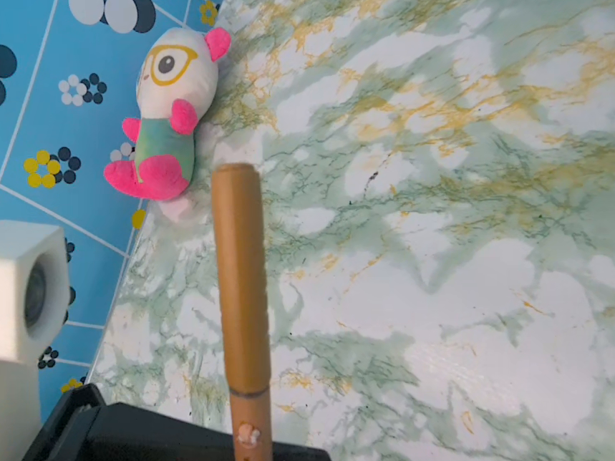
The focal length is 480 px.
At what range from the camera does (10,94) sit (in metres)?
0.52

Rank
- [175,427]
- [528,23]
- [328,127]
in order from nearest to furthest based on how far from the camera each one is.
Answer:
[175,427], [528,23], [328,127]

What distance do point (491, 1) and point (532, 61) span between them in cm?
6.1

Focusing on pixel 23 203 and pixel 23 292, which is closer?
pixel 23 292

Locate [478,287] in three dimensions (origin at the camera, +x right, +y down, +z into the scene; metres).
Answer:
(0.100, 0.034, 0.325)

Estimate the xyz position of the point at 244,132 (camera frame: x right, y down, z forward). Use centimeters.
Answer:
(-7.0, -9.9, 51.9)

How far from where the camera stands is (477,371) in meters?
0.31

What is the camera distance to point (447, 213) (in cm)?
35.2

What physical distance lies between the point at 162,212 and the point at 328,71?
0.26 metres

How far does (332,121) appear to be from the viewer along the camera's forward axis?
17.44 inches

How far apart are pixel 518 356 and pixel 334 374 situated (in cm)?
12.1

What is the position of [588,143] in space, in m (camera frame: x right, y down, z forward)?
(0.153, -0.046, 0.315)

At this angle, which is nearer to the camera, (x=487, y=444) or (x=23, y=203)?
(x=487, y=444)

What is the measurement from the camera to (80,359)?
648 millimetres

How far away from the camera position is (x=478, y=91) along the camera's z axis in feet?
1.20

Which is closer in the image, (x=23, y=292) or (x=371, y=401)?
(x=23, y=292)

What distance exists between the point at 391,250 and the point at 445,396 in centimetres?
10.0

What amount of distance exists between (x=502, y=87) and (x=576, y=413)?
19.4 centimetres

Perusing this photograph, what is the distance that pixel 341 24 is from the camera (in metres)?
0.47

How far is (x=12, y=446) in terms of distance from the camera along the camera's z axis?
0.14 metres

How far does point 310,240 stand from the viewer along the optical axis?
1.372ft

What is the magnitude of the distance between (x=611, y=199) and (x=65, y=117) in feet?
1.83

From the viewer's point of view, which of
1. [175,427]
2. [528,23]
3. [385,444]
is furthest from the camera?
[528,23]
